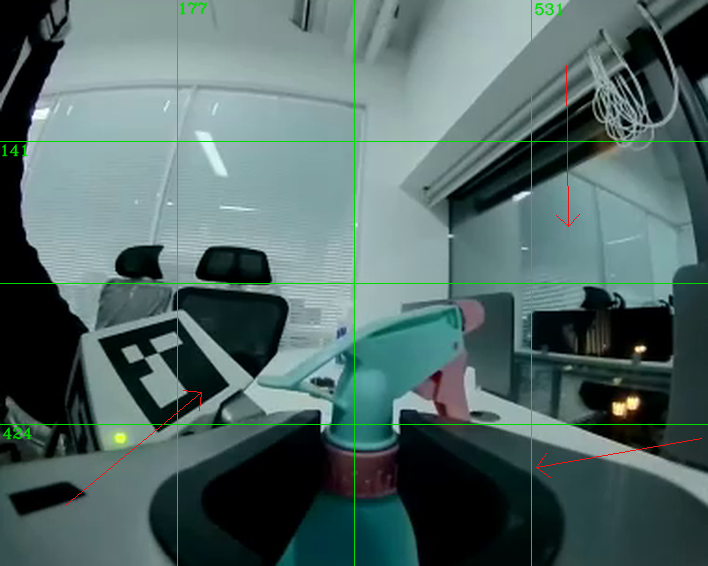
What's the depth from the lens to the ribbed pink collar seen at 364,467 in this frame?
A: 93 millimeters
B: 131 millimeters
A
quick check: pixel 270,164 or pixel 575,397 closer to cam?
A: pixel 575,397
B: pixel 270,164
A
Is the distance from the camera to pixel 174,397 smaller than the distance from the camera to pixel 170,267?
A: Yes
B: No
A
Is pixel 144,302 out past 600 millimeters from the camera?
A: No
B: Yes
B
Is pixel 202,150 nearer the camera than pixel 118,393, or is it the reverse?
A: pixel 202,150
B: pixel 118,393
B
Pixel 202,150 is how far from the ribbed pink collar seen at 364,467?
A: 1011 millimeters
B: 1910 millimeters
B
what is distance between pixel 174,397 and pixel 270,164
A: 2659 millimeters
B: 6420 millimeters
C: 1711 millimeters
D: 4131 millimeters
C
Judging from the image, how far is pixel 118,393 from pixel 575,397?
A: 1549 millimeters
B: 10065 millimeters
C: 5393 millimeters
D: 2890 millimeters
A
